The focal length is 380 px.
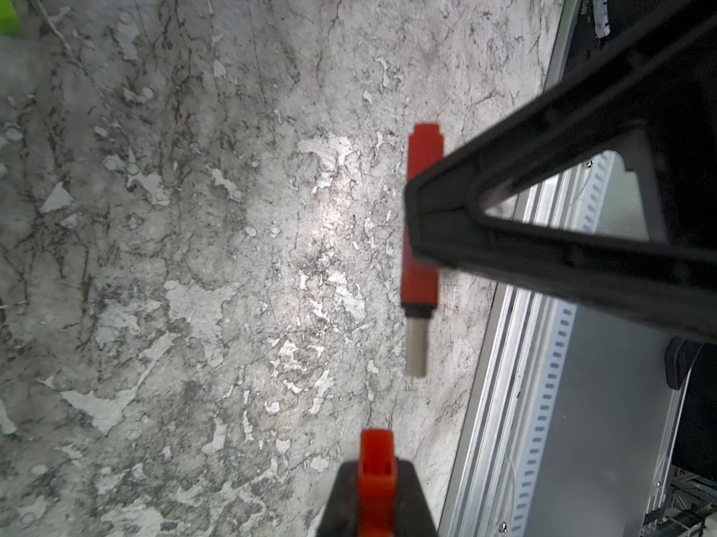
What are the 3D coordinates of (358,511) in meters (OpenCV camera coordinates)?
(0.000, 0.045, 0.077)

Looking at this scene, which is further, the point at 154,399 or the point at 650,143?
the point at 154,399

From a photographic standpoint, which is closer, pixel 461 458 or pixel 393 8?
pixel 393 8

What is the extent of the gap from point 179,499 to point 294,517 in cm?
7.5

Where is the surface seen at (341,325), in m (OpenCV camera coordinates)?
(-0.010, 0.034, 0.245)

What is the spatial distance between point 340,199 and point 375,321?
0.081m

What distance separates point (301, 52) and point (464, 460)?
32.0 centimetres

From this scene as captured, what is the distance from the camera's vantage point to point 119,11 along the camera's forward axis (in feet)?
0.535

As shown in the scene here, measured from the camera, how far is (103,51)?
162 mm

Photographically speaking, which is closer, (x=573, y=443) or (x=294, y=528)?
(x=294, y=528)

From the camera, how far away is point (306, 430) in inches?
9.48

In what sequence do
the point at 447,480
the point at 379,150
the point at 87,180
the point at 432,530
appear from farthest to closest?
the point at 447,480 → the point at 379,150 → the point at 87,180 → the point at 432,530

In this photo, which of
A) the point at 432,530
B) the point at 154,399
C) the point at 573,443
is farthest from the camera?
the point at 573,443

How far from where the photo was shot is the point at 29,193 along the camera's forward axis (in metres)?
0.156

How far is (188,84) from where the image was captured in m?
0.180

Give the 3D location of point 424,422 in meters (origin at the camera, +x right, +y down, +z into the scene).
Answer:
(0.052, 0.113, 0.299)

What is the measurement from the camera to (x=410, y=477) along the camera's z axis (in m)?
0.083

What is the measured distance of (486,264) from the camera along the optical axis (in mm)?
72

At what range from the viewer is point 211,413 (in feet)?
0.678

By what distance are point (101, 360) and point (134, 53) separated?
12.9 centimetres

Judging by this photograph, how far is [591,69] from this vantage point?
64mm

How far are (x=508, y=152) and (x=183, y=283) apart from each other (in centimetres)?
16.8
